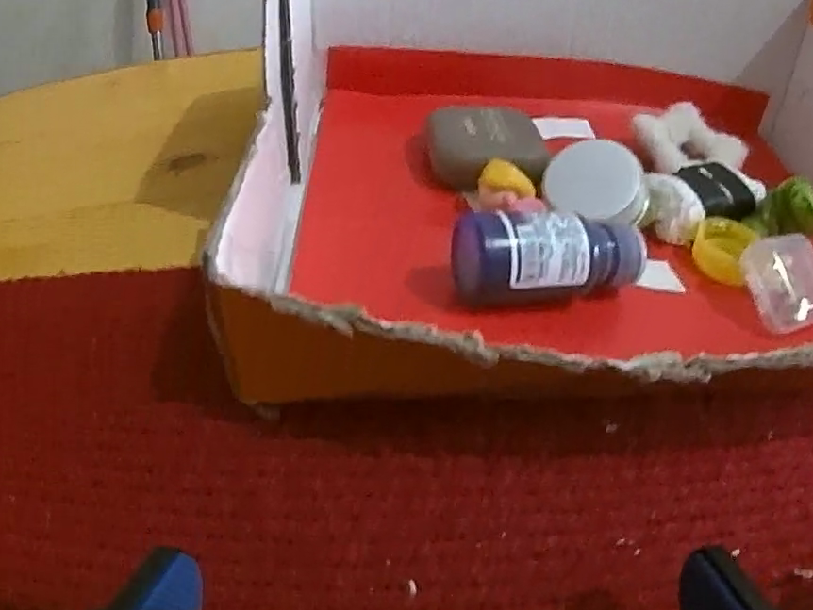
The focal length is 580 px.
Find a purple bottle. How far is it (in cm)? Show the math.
Pixel: (538, 256)
Edge pixels: (548, 209), (550, 301)
Size in pixels = √((550 - 548)² + (301 - 209)²) = 92 px
True size ≈ 2.7 cm
Distance from the camera = focal length · true size / size in pixels = 580 · 2.7 / 92 = 17.0 cm
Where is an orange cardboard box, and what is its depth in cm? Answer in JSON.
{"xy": [288, 355], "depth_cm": 12.3}
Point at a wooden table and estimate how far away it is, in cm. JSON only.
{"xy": [42, 176], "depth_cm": 23.4}
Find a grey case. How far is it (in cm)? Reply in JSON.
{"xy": [486, 140], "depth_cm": 21.3}
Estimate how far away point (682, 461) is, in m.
0.150
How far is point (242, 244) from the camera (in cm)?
13.4
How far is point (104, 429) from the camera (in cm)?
14.3
